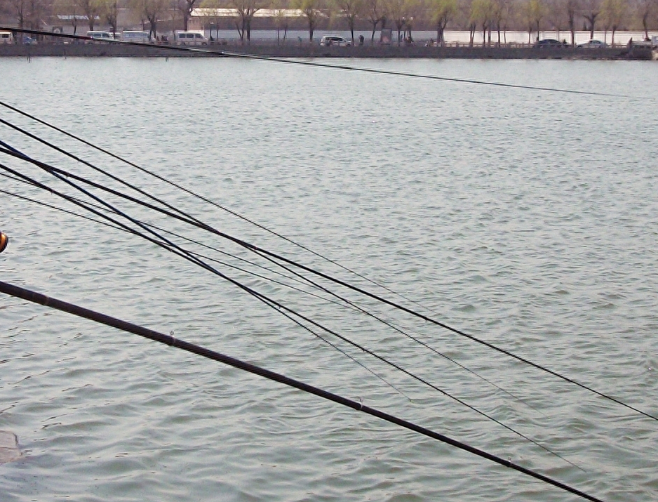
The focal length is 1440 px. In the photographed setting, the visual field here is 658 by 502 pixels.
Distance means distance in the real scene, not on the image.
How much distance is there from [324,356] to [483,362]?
1320 mm

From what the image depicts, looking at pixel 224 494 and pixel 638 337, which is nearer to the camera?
pixel 224 494

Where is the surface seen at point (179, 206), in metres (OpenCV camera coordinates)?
(-2.24, -0.66, 21.44)

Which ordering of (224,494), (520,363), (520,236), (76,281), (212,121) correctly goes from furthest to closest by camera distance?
1. (212,121)
2. (520,236)
3. (76,281)
4. (520,363)
5. (224,494)

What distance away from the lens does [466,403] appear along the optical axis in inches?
422

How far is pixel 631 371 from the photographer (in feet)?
39.1

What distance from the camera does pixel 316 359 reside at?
1189 cm

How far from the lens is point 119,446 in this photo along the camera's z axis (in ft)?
30.6

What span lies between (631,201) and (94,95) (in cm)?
3369

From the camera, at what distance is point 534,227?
20256mm

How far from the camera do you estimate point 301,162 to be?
29.7m

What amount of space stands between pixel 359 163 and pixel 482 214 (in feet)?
27.5

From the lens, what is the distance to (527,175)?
28.0 metres

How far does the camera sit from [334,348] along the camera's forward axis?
39.5 feet

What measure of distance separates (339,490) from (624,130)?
34159 millimetres

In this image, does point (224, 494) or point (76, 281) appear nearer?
point (224, 494)

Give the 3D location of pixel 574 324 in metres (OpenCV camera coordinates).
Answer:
(2.28, 0.68, 13.66)

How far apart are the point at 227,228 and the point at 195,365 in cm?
782

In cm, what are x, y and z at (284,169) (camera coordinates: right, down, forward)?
(-87, -159, 2802)

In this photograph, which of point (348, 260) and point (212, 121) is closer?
point (348, 260)

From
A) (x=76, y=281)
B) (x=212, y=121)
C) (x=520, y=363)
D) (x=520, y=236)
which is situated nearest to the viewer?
(x=520, y=363)

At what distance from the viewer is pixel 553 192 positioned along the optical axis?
81.8ft

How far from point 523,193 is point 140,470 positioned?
1647 cm
